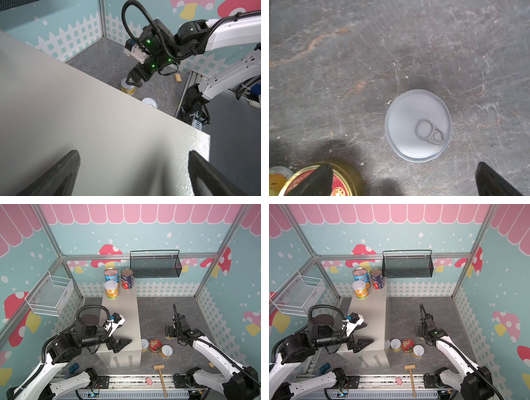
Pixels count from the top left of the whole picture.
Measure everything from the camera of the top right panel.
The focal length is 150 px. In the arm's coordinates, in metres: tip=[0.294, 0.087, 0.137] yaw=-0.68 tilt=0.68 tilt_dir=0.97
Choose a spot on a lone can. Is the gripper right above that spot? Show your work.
Lone can: pixel (417, 125)
Going straight down, the gripper lands at: (406, 152)
Offset right in the image ≈ 0.014 m
Offset up in the image ≈ 0.028 m
Image right, in the arm's axes = (cos(yaw), sin(yaw)) = (cos(-0.68), sin(-0.68)) = (0.778, -0.629)
Image up, in the arm's axes = (-sin(yaw), cos(yaw)) = (0.629, 0.778)
Move = offset right × image right + offset up × image up = 0.014 × (0.778, -0.629) + 0.028 × (0.629, 0.778) = (0.029, 0.013) m
Goal = tip + move = (0.294, 0.087) + (0.029, 0.013) = (0.323, 0.100) m
Length of the move = √(0.029² + 0.013²) = 0.032 m
Lined up (within 0.02 m)? 0.032 ≥ 0.02, so no
